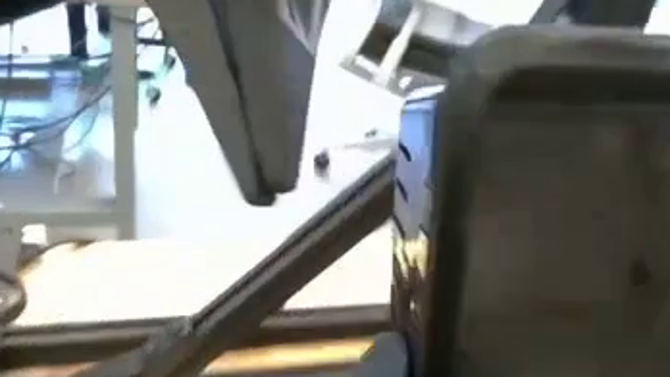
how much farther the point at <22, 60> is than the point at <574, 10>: 207.6 cm
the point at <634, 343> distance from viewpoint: 14.6 cm
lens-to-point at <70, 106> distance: 223.0 cm
